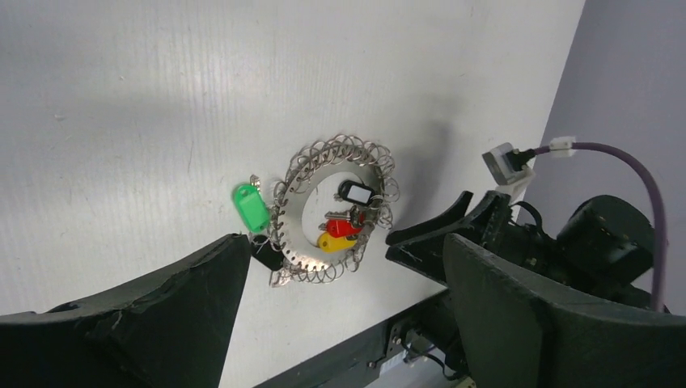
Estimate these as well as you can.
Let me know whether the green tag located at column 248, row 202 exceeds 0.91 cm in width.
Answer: yes
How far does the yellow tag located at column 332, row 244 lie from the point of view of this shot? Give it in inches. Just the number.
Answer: 15.2
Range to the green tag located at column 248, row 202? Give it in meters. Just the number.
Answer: 0.303
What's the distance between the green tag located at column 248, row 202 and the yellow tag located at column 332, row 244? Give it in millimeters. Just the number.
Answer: 117
